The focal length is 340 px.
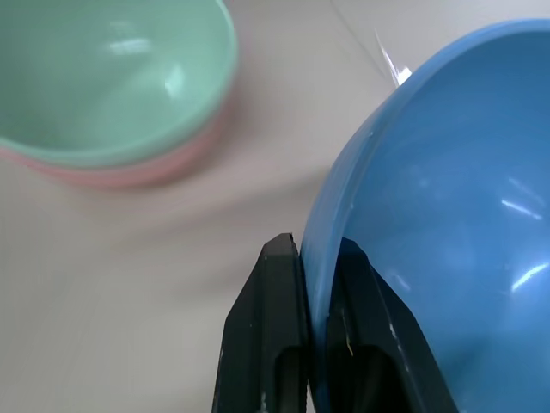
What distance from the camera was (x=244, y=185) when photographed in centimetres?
22.7

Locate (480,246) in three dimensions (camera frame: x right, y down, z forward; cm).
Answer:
(9.1, 1.7, 14.5)

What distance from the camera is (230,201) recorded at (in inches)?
8.69

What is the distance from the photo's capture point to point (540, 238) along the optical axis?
5.81 inches

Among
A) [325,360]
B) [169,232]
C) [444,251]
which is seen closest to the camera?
[325,360]

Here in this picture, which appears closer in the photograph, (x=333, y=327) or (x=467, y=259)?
(x=333, y=327)

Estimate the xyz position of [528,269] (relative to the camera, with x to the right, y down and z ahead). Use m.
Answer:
(0.113, 0.028, 0.147)

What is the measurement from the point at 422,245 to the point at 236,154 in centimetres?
13.7

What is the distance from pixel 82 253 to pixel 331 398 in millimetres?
177

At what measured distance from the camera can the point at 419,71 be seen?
0.072 metres

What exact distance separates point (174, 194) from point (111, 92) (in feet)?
0.265

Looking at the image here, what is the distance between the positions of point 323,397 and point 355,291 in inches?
0.81

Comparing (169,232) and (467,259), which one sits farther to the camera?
(169,232)

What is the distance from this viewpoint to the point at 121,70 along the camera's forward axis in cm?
22.7

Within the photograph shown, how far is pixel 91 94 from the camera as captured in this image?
21.7cm

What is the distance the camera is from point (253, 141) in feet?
0.778

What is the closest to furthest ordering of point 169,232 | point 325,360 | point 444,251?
point 325,360 < point 444,251 < point 169,232

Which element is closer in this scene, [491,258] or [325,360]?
[325,360]

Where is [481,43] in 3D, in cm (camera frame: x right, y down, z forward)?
(4.6, -3.5, 7.3)

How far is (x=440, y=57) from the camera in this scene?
72 mm

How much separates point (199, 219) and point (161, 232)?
0.078ft

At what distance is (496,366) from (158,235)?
0.182 m

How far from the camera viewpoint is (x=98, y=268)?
193mm
